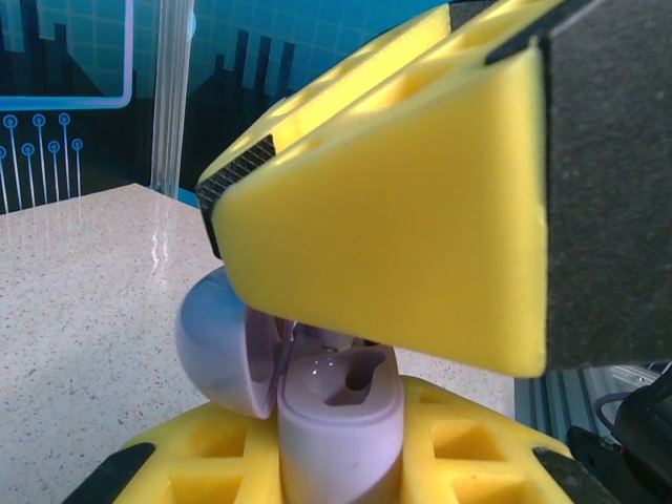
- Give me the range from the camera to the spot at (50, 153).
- 59.3cm
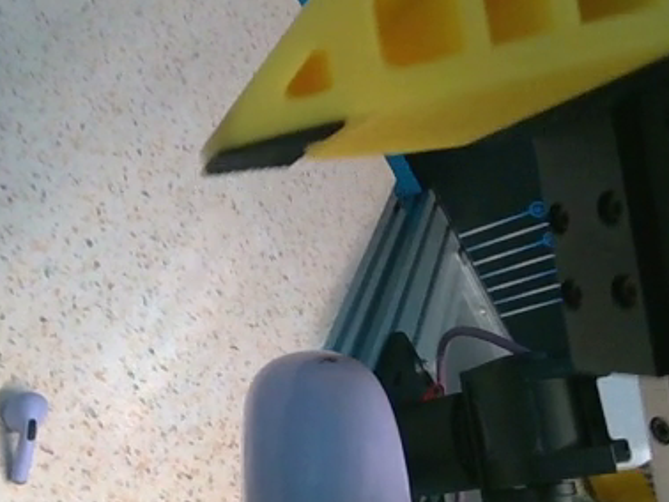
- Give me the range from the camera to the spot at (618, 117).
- 12.7cm
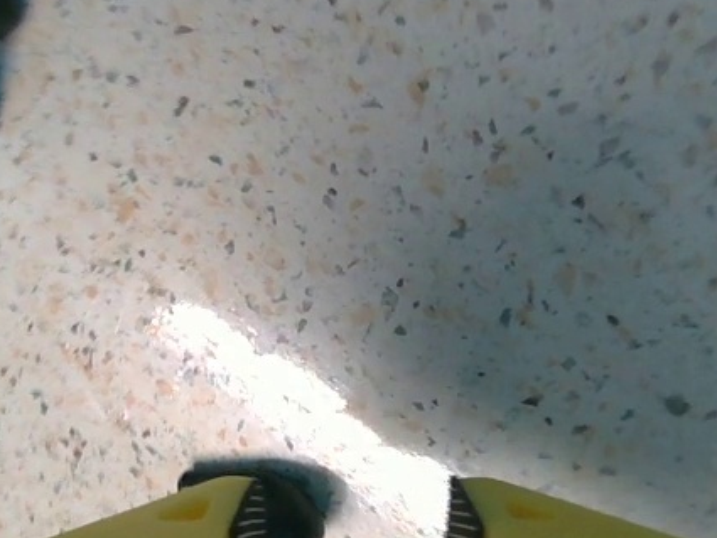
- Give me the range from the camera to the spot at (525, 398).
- 11.6cm
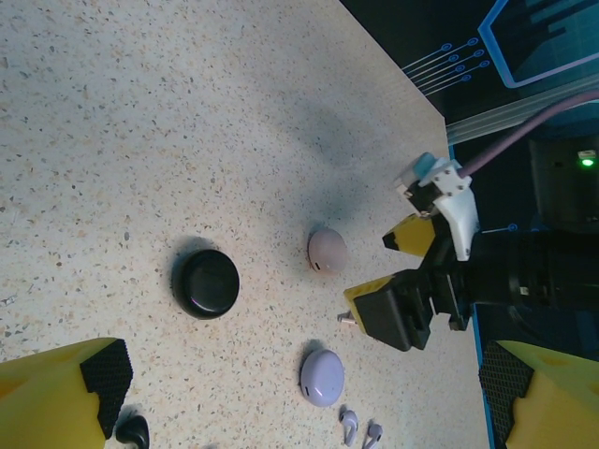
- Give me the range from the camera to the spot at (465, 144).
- 88.4cm
